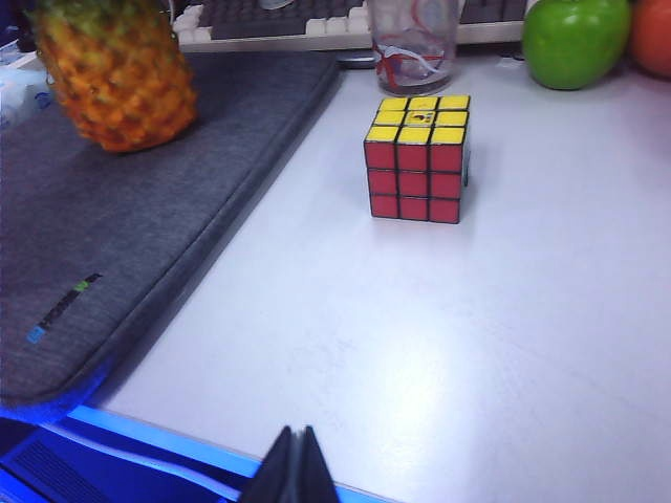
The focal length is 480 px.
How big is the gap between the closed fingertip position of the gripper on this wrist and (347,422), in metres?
0.126

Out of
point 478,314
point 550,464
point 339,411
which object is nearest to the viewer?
point 550,464

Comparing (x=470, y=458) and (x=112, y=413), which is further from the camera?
(x=112, y=413)

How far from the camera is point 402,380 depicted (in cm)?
22.6

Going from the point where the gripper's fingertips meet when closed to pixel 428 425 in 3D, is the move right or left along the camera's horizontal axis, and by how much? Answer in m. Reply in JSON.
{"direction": "right", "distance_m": 0.047}

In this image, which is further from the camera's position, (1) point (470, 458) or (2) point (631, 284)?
(2) point (631, 284)

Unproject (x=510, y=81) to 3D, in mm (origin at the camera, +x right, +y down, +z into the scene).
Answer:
(153, -153, 435)

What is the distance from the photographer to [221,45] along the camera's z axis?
0.545 m

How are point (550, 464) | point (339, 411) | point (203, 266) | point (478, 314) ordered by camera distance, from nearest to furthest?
1. point (550, 464)
2. point (339, 411)
3. point (478, 314)
4. point (203, 266)

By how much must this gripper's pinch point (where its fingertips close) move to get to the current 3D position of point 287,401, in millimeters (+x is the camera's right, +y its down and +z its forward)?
(-17, 35, 130)

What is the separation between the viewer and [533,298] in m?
0.251

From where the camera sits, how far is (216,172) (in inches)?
13.68

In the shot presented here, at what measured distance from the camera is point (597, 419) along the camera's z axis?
20.0cm

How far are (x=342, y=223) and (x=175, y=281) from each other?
0.111 m

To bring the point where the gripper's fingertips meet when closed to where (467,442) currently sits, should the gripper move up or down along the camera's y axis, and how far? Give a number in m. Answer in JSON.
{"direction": "down", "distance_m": 0.044}

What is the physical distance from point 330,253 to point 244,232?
6.7 centimetres

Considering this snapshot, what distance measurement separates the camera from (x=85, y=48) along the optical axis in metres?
0.327

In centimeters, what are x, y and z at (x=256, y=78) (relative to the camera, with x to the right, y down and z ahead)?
(-8.3, -16.7, 46.3)

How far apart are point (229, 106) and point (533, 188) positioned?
0.266 meters

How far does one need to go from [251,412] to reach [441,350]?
0.316ft

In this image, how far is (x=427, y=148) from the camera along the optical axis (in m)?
0.271

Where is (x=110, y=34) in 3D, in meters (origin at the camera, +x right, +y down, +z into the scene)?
(-0.159, -0.149, 0.330)

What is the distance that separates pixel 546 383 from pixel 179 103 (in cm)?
32.8

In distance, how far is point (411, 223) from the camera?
30.9cm

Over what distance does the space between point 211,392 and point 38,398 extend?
76mm

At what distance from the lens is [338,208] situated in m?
0.332
